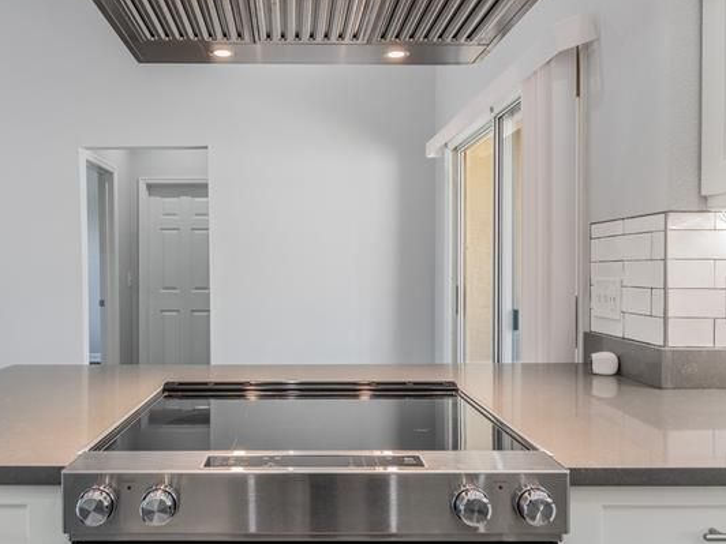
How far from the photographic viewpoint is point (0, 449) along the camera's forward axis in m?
1.09

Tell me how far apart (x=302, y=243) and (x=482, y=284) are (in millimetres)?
1182

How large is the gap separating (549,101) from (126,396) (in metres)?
1.55

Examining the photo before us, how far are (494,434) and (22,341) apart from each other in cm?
356

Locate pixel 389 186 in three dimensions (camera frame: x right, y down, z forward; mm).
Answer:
(147, -520, 4376)

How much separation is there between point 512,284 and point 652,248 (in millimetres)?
1222

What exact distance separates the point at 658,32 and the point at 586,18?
1.28 feet

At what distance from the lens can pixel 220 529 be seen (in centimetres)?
101

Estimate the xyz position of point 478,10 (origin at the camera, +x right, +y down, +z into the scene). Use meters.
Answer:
(0.24, -0.56, 1.57)

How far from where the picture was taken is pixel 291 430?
1.38 meters

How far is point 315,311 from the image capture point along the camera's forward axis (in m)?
4.32

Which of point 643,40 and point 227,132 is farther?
point 227,132

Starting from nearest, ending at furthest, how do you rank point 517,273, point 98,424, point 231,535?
1. point 231,535
2. point 98,424
3. point 517,273

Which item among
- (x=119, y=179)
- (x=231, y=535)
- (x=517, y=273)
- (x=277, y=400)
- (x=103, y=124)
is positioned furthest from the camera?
(x=119, y=179)

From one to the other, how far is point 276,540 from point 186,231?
5.37 meters

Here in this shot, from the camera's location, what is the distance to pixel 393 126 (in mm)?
4391

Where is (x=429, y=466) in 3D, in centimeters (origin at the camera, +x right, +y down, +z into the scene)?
(9, 29, 106)

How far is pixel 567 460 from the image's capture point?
110cm

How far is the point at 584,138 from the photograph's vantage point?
7.30 ft

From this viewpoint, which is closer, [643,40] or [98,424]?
[98,424]

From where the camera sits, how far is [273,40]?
1683mm

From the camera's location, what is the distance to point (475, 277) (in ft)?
12.3
